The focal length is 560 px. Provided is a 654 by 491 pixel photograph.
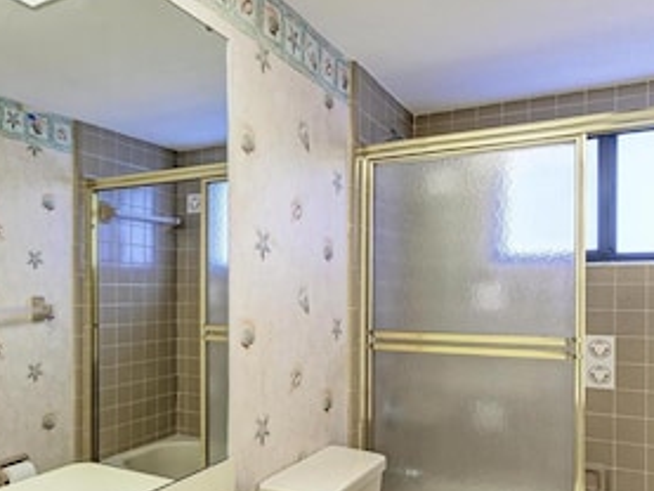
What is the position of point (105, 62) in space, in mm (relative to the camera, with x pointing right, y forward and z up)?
(-479, 1194, 385)

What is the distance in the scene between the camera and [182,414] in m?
1.33

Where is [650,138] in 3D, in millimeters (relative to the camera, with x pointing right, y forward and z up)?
(1380, 2656, 448)

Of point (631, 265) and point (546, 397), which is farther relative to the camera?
point (631, 265)

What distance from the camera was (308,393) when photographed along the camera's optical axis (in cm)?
192

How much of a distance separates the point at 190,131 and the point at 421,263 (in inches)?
43.1

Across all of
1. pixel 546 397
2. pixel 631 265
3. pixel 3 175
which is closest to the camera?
pixel 3 175

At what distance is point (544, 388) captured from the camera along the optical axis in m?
1.94

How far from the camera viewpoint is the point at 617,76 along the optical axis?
261cm

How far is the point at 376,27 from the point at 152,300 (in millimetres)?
1308

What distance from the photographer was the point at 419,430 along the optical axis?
7.01 feet

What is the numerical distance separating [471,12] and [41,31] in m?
1.41

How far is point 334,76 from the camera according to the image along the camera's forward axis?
224 centimetres

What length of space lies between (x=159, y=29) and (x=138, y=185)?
1.23 ft

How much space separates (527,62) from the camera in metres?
2.42

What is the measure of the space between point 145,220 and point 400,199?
1.20m

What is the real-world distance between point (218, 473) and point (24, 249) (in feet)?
2.52

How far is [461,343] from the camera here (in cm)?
207

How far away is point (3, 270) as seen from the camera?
3.05 feet

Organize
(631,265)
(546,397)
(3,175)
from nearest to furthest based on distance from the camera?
(3,175) < (546,397) < (631,265)

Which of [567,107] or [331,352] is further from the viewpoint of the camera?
[567,107]

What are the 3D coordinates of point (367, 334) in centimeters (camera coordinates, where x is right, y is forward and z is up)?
(15, 224, -36)

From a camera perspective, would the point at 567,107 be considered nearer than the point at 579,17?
No
